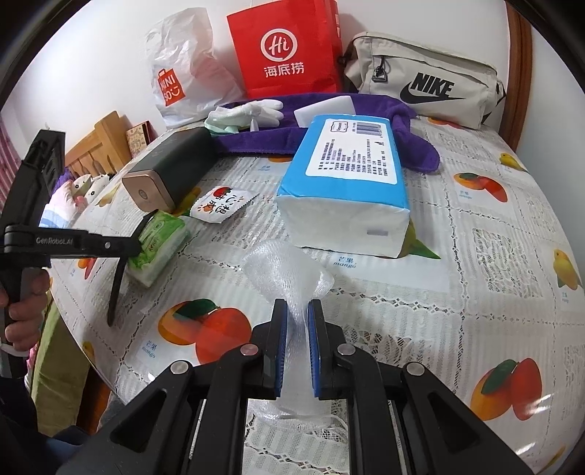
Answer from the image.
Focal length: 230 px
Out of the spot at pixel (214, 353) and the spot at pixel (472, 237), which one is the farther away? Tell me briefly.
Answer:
It's the spot at pixel (472, 237).
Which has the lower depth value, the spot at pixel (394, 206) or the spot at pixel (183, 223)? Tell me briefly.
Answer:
The spot at pixel (394, 206) sits closer.
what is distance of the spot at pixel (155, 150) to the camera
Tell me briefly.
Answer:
Roughly 247 mm from the viewpoint.
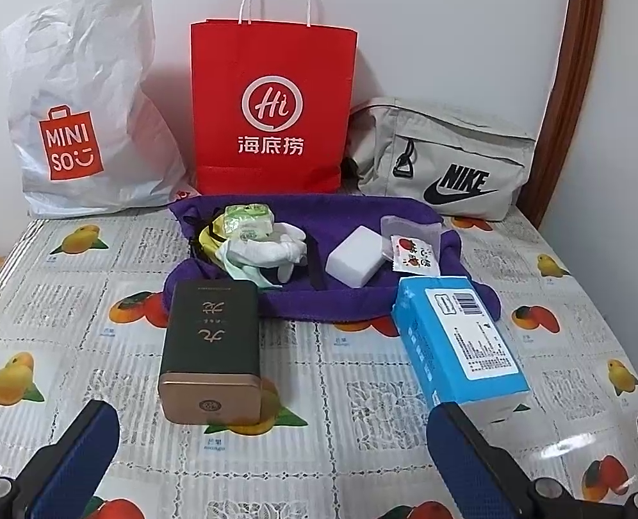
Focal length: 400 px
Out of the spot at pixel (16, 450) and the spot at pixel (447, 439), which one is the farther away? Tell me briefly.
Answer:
It's the spot at pixel (16, 450).
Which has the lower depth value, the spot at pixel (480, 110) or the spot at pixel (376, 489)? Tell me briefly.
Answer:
The spot at pixel (376, 489) sits closer.
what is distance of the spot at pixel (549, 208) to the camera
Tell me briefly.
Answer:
Roughly 809 mm from the viewpoint.
